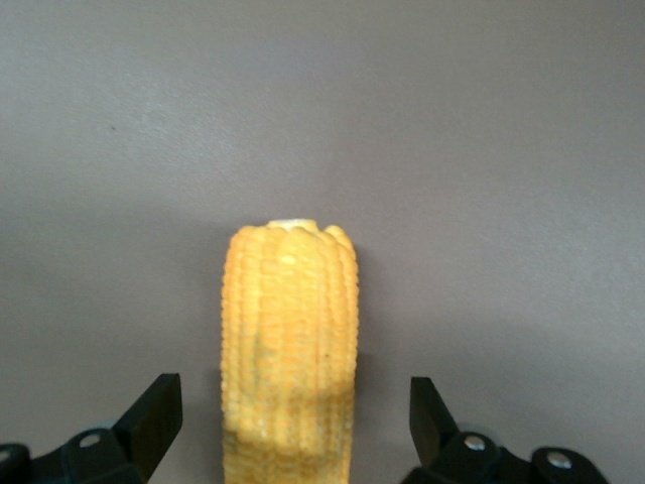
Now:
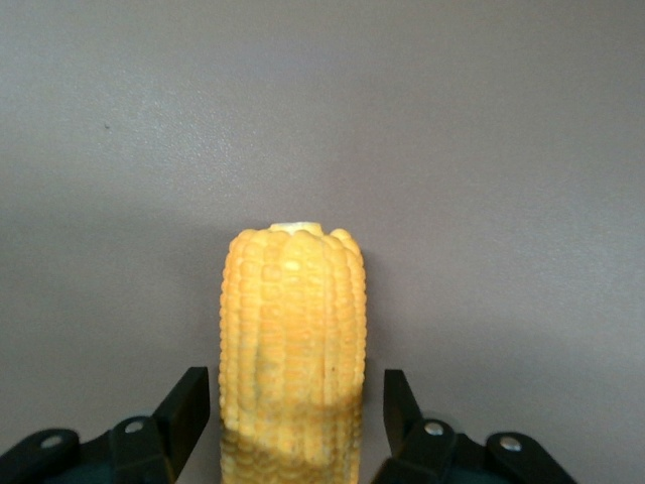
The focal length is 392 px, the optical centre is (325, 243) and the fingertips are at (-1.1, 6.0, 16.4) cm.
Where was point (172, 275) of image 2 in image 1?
[176, 269]
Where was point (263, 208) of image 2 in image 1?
[262, 205]
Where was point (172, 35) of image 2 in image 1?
[175, 40]
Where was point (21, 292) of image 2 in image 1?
[33, 285]
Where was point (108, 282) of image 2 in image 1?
[115, 276]
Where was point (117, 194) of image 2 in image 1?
[123, 192]
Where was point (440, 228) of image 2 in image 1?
[430, 224]
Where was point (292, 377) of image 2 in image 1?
[288, 363]
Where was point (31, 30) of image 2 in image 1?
[41, 35]
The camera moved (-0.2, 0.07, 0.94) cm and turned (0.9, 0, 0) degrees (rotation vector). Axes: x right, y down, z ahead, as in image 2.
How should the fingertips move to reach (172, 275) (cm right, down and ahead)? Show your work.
Same point in image 1: (176, 269)
Lens distortion: small
With the camera's turn undone = (176, 269) rotated by (-0.9, 0, 0) degrees = (176, 275)
Shift in x = 176 − 172 = 4 px, too small to triangulate
Estimated depth ≈ 16.7 cm
Right of the camera = (x − centre x) × depth ÷ focal length = (172 − 325) × 16.7 ÷ 392 = -6.5 cm
Down from the camera = (y − centre y) × depth ÷ focal length = (275 − 243) × 16.7 ÷ 392 = 1.4 cm
Offset = (right, down, depth) − fingertips = (-6.5, 1.4, 16.7) − (-1.1, 6.0, 16.4) = (-5.4, -4.6, 0.3) cm
If I closed now, would that point be between the fingertips? no
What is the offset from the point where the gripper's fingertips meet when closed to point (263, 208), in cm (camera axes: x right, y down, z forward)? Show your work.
Same point in image 1: (262, 205)
Lens distortion: small
With the camera's turn undone = (262, 205) rotated by (-0.9, 0, 0) degrees = (262, 211)
Shift in y = 211 − 208 = 3 px, too small to triangulate
Estimated depth ≈ 16.6 cm
Right of the camera = (x − centre x) × depth ÷ focal length = (263 − 325) × 16.6 ÷ 392 = -2.6 cm
Down from the camera = (y − centre y) × depth ÷ focal length = (208 − 243) × 16.6 ÷ 392 = -1.5 cm
Offset = (right, down, depth) − fingertips = (-2.6, -1.5, 16.6) − (-1.1, 6.0, 16.4) = (-1.5, -7.5, 0.2) cm
If I closed now, would that point be between the fingertips? no
